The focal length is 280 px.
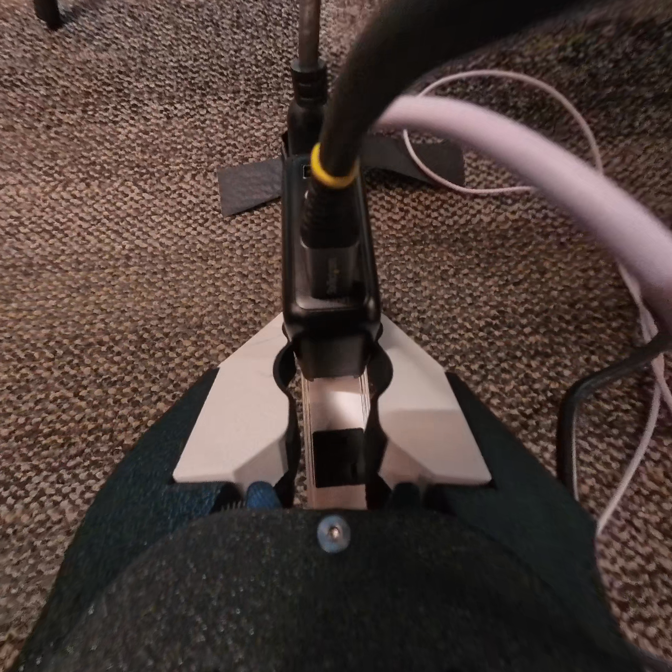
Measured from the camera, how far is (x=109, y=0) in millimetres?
302

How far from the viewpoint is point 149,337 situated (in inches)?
8.21

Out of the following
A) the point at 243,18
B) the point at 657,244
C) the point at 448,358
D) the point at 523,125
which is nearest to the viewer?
the point at 657,244

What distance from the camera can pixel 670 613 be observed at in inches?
6.22

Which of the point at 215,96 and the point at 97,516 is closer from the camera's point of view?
the point at 97,516

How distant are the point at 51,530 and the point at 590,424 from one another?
35.1 centimetres

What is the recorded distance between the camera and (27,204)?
0.241 meters

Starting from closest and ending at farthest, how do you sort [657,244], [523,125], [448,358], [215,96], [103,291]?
[657,244] → [448,358] → [103,291] → [523,125] → [215,96]

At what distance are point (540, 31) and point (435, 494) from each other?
16.75 inches

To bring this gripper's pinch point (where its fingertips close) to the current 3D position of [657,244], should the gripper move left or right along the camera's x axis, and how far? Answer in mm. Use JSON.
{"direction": "right", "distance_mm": 44}

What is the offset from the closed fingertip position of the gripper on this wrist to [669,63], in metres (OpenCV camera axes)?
(0.301, -0.231, 0.102)

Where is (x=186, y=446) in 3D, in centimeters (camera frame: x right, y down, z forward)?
(-3.6, 2.7, 6.8)

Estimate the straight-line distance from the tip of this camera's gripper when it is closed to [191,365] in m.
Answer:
0.120

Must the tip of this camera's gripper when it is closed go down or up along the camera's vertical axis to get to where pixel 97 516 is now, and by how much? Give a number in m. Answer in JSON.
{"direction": "down", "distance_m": 0.050}

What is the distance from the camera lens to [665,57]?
25.7 centimetres

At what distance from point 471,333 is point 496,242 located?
3.07 inches

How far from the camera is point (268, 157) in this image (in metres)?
0.245

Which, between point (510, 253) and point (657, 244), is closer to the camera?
point (657, 244)

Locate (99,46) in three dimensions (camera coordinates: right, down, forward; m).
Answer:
(-0.240, -0.293, 0.286)

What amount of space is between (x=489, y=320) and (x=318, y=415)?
0.140 metres

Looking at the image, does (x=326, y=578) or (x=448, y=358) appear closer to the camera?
(x=326, y=578)

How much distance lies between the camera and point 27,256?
0.229 meters

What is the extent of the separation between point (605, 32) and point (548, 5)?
0.420 metres

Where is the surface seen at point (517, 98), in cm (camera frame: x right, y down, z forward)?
(16.2, -21.1, 25.1)

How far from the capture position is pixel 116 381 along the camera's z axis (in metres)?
0.201

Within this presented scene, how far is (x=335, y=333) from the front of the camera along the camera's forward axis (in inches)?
3.57

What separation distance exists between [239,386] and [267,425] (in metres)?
0.018
